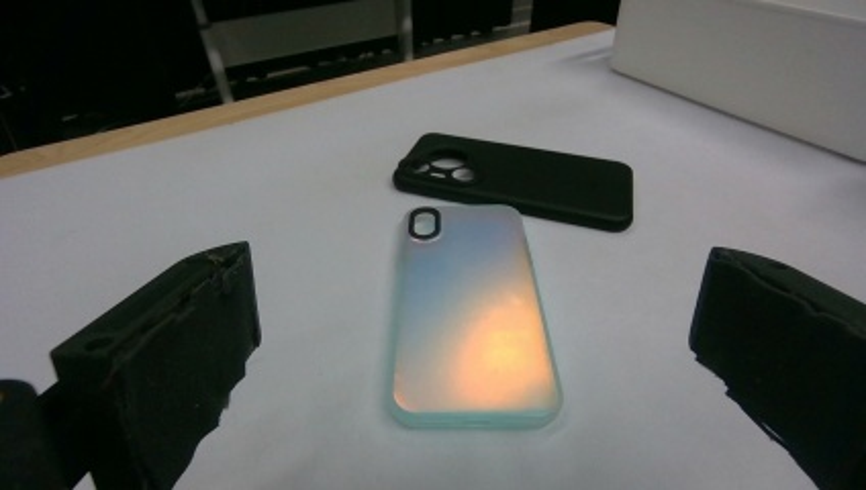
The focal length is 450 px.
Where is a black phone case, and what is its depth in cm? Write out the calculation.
Location: (564, 188)
Opposite edges: (405, 157), (631, 199)
Size in pixels = √((631 − 405)² + (199 − 157)²) = 230 px
Real size ≈ 16.2 cm
Depth = focal length × real size ÷ size in pixels = 450 × 16.2 ÷ 230 = 31.7 cm
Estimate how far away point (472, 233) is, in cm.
26.8
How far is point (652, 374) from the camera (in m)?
0.21
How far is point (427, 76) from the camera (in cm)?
48.8
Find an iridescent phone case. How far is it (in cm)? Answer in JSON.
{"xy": [472, 366], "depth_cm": 20.1}
